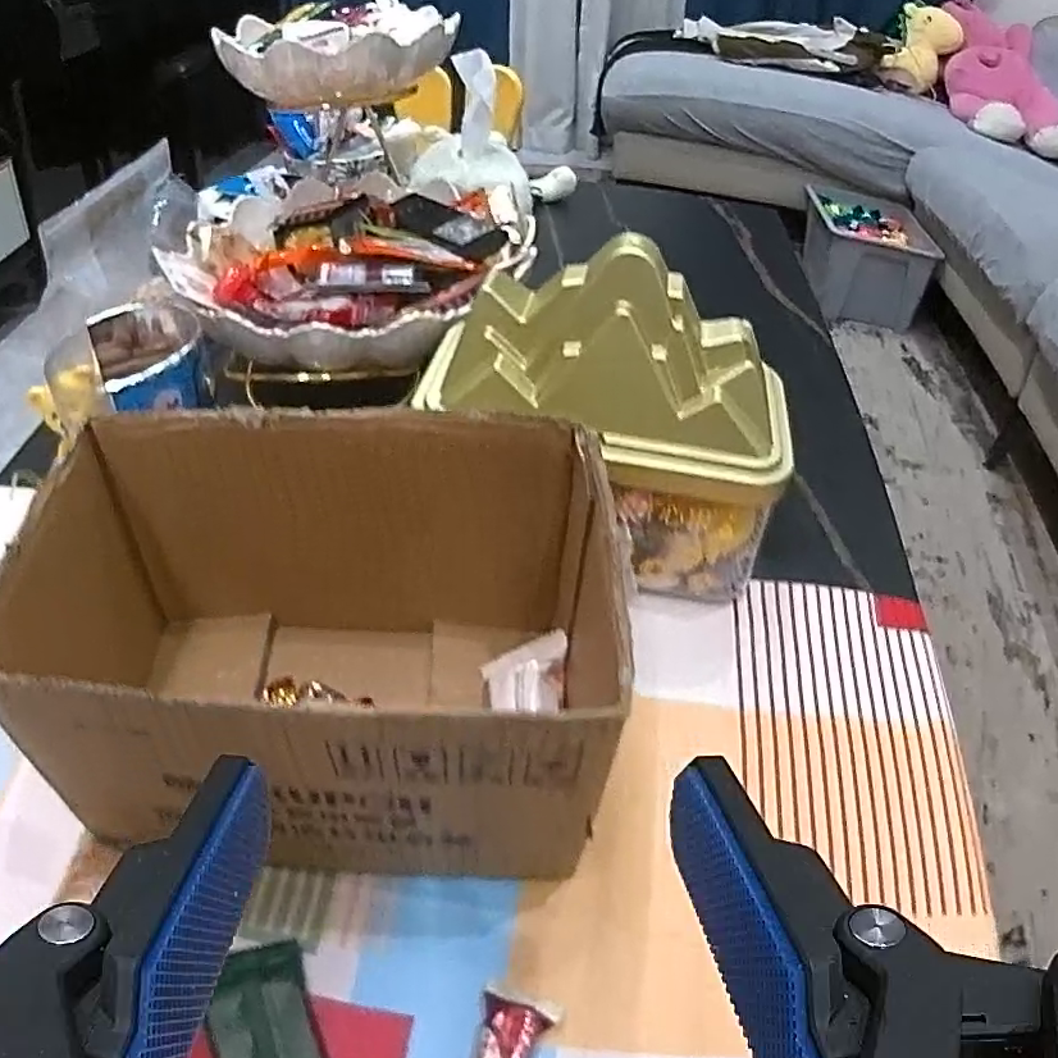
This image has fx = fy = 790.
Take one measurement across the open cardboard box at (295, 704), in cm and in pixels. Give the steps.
Actual size ~ 20.4 cm
Edge pixels: (290, 870), (305, 414)
Size in pixels = sqrt((305 - 290)**2 + (870 - 414)**2) = 456 px
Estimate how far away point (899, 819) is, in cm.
35.6
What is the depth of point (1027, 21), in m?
1.71
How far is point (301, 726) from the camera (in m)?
0.24
